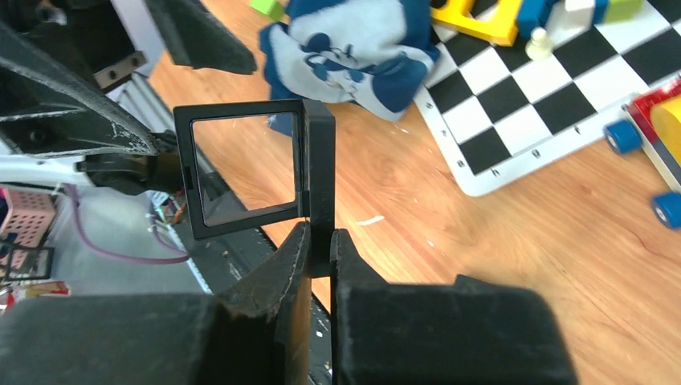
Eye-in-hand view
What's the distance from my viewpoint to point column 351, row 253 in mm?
107
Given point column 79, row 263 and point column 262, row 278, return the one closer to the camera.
point column 262, row 278
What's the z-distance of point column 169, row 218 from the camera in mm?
561
